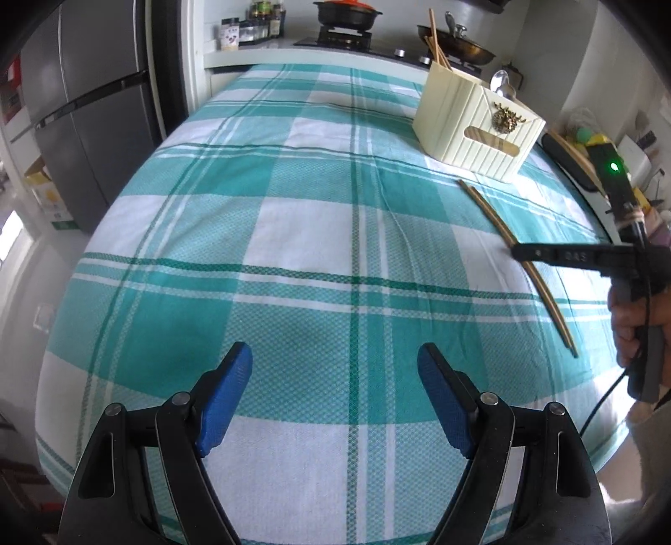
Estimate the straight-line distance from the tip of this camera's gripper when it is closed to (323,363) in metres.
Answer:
0.022

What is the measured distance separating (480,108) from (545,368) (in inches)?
11.41

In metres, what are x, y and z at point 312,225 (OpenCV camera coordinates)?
(-0.017, -0.041, 0.204)

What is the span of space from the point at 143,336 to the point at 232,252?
0.090 meters

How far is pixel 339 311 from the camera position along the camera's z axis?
0.166 metres

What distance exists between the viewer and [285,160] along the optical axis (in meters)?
0.252

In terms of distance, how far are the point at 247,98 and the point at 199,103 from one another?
0.372 m

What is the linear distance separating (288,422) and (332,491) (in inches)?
1.86

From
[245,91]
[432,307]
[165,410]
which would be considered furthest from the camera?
[245,91]

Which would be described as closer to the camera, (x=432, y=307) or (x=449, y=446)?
(x=449, y=446)

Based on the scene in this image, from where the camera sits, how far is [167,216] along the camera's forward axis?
7.54 inches

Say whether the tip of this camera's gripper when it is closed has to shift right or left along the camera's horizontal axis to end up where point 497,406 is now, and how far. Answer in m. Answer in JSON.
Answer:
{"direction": "right", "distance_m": 0.054}

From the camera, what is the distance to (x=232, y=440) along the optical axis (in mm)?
112

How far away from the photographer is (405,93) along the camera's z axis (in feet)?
1.594

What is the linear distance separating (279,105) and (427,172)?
0.853 feet

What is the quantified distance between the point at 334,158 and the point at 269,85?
1.073 ft

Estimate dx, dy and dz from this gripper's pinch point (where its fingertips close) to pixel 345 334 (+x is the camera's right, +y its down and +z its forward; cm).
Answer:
(0.8, 0.0, 2.7)

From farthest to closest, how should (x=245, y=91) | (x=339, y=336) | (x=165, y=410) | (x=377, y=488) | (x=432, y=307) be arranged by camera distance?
(x=245, y=91), (x=432, y=307), (x=339, y=336), (x=377, y=488), (x=165, y=410)

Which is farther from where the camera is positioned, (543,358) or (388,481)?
(543,358)

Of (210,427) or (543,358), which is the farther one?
(543,358)

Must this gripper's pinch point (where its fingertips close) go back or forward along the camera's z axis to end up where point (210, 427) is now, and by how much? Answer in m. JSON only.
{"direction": "back", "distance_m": 0.066}

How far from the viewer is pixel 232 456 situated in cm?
10.7

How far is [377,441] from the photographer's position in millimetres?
123

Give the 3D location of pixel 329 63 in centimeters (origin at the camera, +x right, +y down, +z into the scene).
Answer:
(-1.1, -58.0, 52.2)

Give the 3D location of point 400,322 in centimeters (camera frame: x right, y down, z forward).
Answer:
(4.4, 3.0, 16.7)

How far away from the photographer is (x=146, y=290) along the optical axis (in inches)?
5.97

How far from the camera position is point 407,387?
0.143 meters
